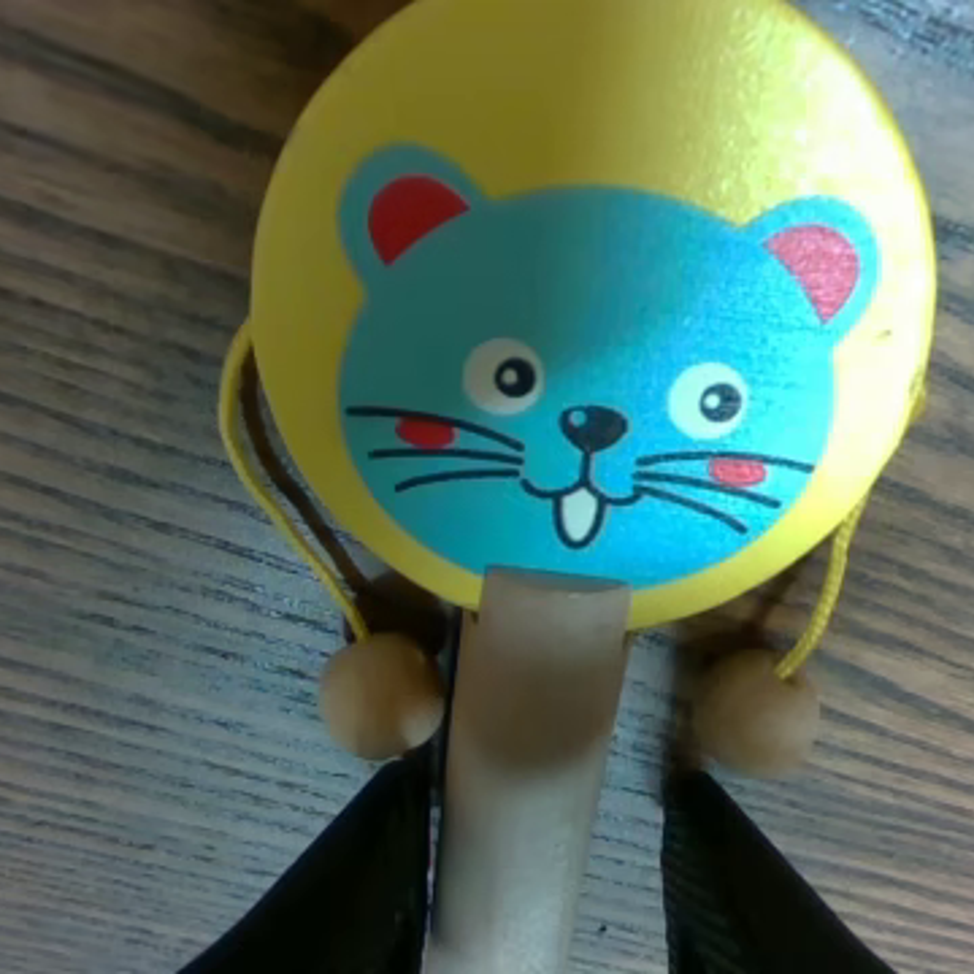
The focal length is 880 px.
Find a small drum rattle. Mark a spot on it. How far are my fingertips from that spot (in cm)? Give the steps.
Where the fingertips would meet: at (539, 801), depth ≈ 9.5 cm
Small drum rattle: at (585, 334), depth ≈ 6.3 cm
Ahead = object depth - fingertip depth = 6.3 - 9.5 = -3.2 cm
Right of the fingertips ≈ 0.4 cm
Down from the fingertips ≈ -4.5 cm
Straight-line distance = sqrt(ahead^2 + right^2 + down^2) = sqrt((-3.2)^2 + 0.4^2 + (-4.5)^2) = 5.5 cm
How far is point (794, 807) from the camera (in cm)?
9.9
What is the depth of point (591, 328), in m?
0.063
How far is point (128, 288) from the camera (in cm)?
7.2
